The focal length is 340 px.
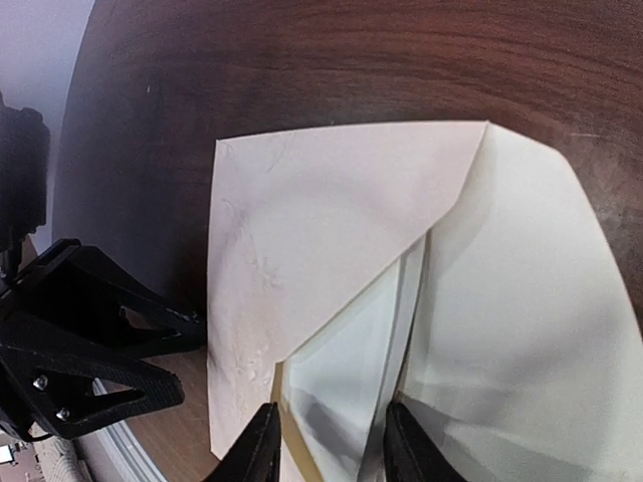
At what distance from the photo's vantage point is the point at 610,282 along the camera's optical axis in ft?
0.199

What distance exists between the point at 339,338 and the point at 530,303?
5.8 cm

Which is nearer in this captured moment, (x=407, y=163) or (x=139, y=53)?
(x=407, y=163)

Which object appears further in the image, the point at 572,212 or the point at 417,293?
the point at 417,293

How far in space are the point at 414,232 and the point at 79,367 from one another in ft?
0.418

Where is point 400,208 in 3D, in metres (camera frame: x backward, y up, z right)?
(-0.092, 0.008, 0.020)

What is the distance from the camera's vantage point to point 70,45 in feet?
1.214

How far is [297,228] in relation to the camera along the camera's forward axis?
11.4 centimetres

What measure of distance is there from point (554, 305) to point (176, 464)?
9.98 inches

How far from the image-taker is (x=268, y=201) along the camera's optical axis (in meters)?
0.122

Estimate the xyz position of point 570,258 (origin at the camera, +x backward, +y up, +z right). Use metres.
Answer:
(-0.066, -0.005, 0.058)

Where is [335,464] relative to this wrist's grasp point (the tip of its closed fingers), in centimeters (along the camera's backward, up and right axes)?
(-1.0, -2.5, 0.1)

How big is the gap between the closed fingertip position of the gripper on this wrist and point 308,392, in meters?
0.019

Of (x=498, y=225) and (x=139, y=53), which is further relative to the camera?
(x=139, y=53)

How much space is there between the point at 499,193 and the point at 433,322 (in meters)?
0.038

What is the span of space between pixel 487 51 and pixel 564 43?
0.022 metres

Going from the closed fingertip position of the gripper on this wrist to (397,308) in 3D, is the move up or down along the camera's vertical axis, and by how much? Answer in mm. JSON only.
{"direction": "up", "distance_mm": 35}

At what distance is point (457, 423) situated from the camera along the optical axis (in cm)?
8.2

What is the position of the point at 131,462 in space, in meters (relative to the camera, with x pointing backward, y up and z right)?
(-0.258, -0.230, -0.201)

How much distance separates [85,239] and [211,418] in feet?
0.777

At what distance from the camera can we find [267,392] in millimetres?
124

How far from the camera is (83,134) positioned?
0.964 ft

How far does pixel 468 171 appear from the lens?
8.1 cm

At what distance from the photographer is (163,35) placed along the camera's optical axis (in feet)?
0.596

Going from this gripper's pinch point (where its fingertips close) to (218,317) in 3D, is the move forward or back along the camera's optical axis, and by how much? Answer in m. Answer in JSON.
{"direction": "forward", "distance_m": 0.051}
